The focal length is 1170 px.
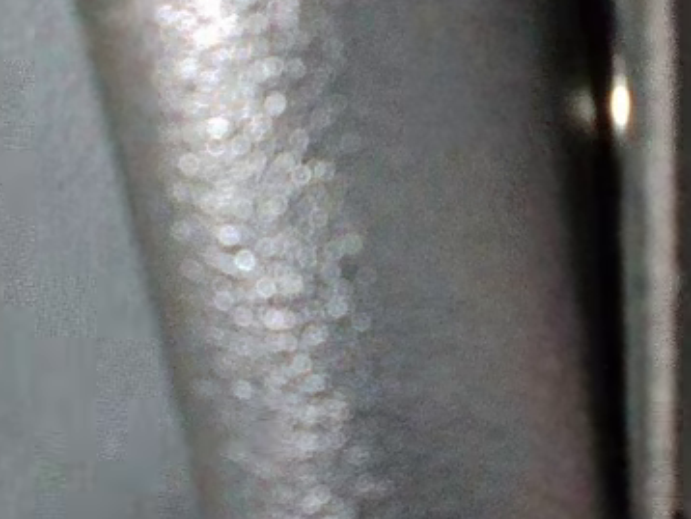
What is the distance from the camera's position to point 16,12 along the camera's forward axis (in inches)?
5.18

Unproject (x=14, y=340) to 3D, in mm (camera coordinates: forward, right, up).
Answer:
(146, -40, -10)

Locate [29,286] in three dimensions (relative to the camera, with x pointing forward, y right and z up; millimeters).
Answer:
(143, -38, -3)

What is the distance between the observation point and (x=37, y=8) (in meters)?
0.13

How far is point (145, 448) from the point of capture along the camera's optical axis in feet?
0.49

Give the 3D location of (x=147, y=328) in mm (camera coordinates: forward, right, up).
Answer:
(145, -24, -8)

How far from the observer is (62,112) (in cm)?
13.6

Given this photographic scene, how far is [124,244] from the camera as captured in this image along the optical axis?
141 millimetres

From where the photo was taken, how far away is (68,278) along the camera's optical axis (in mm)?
143

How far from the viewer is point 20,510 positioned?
0.15m

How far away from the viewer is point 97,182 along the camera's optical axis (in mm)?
139

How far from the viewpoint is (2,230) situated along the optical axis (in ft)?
0.46
